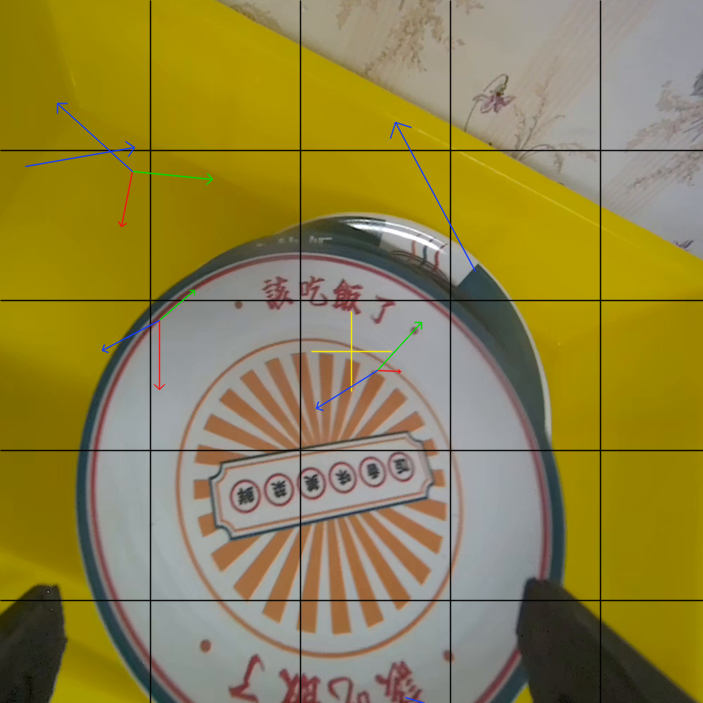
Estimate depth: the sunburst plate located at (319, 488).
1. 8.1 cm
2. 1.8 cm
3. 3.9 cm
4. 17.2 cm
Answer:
4.
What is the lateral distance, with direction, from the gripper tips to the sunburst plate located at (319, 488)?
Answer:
Right: 1.0 cm.
